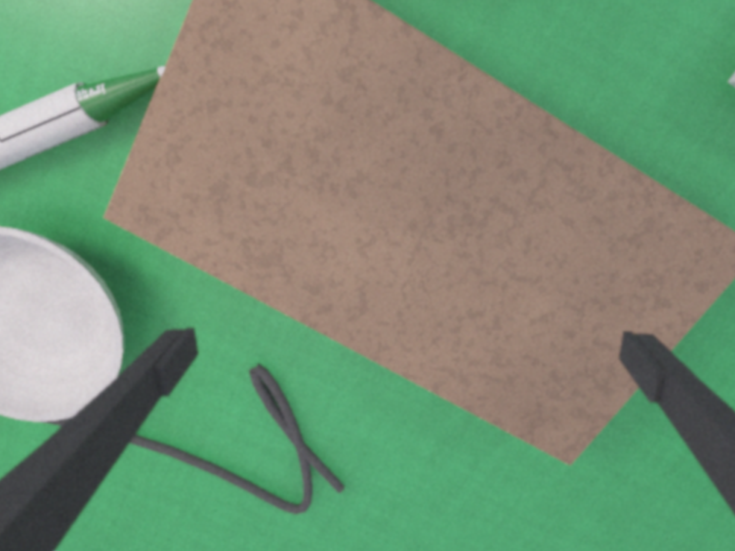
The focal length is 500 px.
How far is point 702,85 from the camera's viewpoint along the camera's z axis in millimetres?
197

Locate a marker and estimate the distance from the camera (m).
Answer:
(22, 134), 0.210 m

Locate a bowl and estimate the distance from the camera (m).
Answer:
[14, 322], 0.260 m

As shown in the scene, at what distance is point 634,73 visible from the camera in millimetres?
198

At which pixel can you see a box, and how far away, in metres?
(409, 201), 0.193 metres

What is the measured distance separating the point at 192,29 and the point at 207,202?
6.3 centimetres

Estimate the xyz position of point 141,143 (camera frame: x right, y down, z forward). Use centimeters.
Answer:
(-8.5, -5.0, 19.4)

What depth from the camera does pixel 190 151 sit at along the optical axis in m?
0.193

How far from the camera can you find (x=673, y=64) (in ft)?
0.640

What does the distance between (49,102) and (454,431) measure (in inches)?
9.40

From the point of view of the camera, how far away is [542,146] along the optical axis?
18.1 cm

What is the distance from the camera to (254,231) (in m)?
0.203

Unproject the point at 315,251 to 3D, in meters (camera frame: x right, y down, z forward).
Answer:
(-0.021, -0.010, 0.204)

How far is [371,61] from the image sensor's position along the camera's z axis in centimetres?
17.6

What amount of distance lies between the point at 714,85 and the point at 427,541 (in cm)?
27.2

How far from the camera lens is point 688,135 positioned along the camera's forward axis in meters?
0.205
